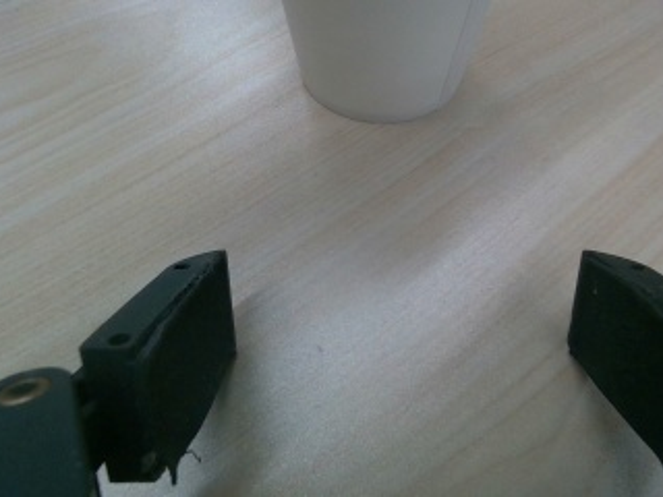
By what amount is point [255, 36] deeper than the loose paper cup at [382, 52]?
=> 0.045m
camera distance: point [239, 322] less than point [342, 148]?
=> yep
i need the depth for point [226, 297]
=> 0.091m
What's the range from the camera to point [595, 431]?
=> 0.097m
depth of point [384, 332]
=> 0.111m
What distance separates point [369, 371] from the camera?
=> 0.107m
